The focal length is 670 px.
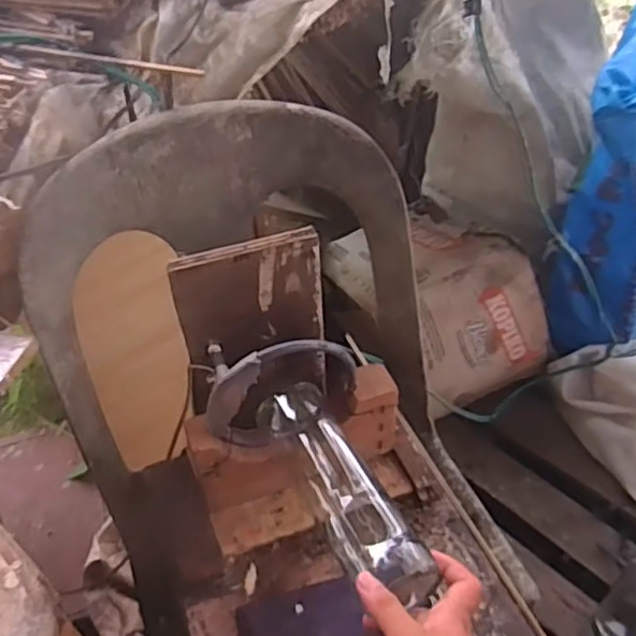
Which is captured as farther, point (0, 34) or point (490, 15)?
point (490, 15)

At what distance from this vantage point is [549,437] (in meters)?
1.15

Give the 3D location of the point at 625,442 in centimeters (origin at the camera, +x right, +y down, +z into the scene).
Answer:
(47.0, 19.5, 104.6)

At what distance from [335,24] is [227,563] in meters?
0.67

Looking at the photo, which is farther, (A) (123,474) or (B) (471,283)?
(B) (471,283)

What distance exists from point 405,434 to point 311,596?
0.699ft

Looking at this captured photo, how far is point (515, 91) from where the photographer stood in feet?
3.60

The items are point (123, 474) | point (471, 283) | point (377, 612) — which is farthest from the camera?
point (471, 283)

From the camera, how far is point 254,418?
0.66 m

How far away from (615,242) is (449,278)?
250 millimetres

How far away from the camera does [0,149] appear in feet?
2.01

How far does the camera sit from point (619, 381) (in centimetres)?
107.9

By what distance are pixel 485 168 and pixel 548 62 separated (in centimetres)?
20.6

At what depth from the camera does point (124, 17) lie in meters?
0.72

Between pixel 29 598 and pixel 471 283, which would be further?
pixel 471 283

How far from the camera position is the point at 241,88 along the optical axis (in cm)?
79.0

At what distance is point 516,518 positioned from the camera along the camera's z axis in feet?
3.43

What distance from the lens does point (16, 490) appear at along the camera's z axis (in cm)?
124.9

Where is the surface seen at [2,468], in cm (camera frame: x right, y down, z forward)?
(-63.4, 30.6, 128.9)

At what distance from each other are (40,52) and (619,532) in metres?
1.00

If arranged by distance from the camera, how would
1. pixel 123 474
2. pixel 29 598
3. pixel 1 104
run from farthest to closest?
1. pixel 123 474
2. pixel 1 104
3. pixel 29 598

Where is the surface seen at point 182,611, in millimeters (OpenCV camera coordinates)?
(-135, 292, 638)

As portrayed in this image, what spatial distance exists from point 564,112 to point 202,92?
0.75 meters
